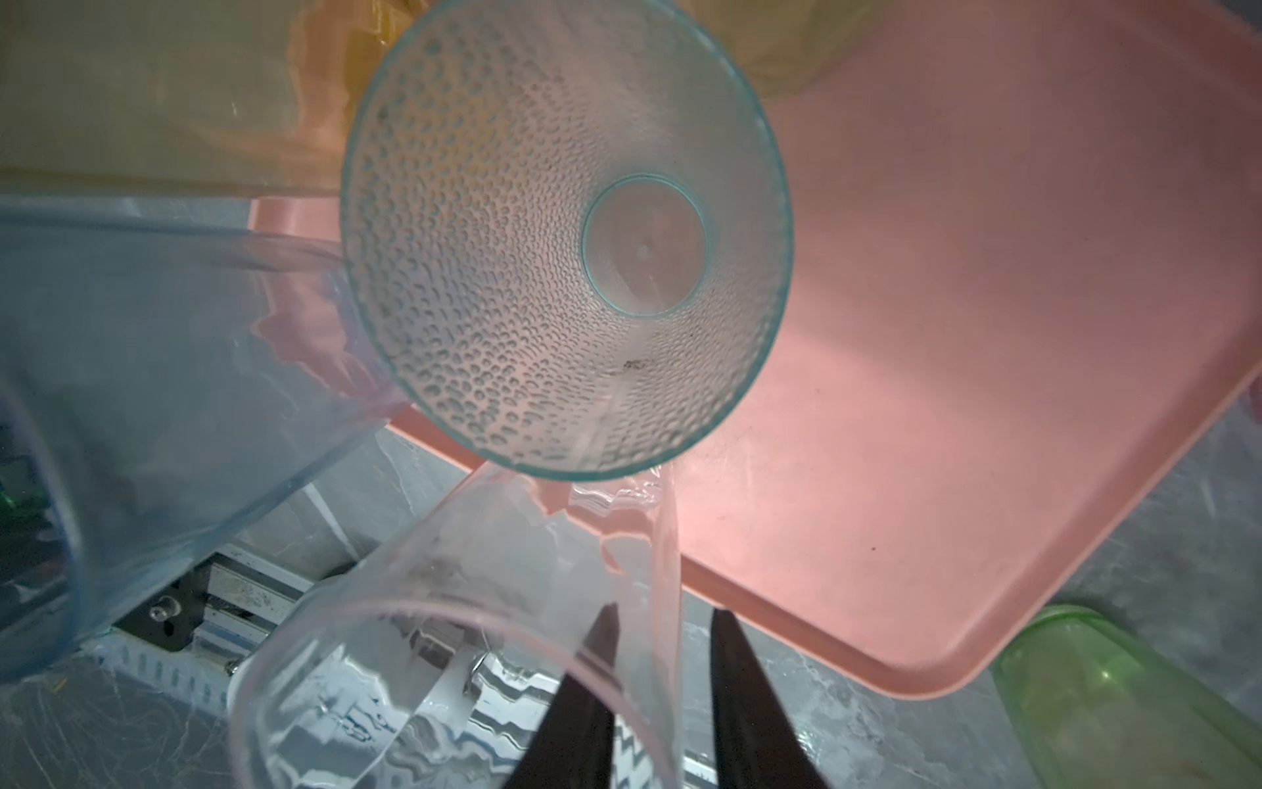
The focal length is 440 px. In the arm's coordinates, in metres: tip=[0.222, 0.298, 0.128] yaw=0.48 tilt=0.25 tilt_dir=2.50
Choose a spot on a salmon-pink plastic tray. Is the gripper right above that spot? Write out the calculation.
Salmon-pink plastic tray: at (1019, 340)
Where the gripper would land: (678, 440)
Error right in the image ≈ 0.136 m
Error up in the image ≈ 0.047 m
Image right, in the arm's axes = (cos(yaw), sin(yaw)) = (cos(0.48), sin(0.48)) = (0.887, 0.462)
Image up, in the arm's axes = (-sin(yaw), cos(yaw)) = (-0.462, 0.887)
Move = error right · image right + error up · image up = 0.136 · (0.887, 0.462) + 0.047 · (-0.462, 0.887) = (0.099, 0.105) m
Goal = tip + move = (0.222, 0.298) + (0.099, 0.105) = (0.321, 0.403) m
Length of the move = √(0.099² + 0.105²) = 0.144 m
Lined up (within 0.02 m)? 0.144 ≥ 0.02, so no
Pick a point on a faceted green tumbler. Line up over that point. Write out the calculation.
Faceted green tumbler: at (1115, 721)
Where the gripper would land: (678, 440)
Error right in the image ≈ 0.167 m
Error up in the image ≈ -0.081 m
Image right, in the arm's axes = (cos(yaw), sin(yaw)) = (cos(0.48), sin(0.48)) = (0.887, 0.462)
Image up, in the arm's axes = (-sin(yaw), cos(yaw)) = (-0.462, 0.887)
Move = error right · image right + error up · image up = 0.167 · (0.887, 0.462) + (-0.081) · (-0.462, 0.887) = (0.186, 0.005) m
Goal = tip + move = (0.222, 0.298) + (0.186, 0.005) = (0.408, 0.303) m
Length of the move = √(0.186² + 0.005²) = 0.186 m
Lined up before the move (within 0.02 m)? 0.186 ≥ 0.02, so no
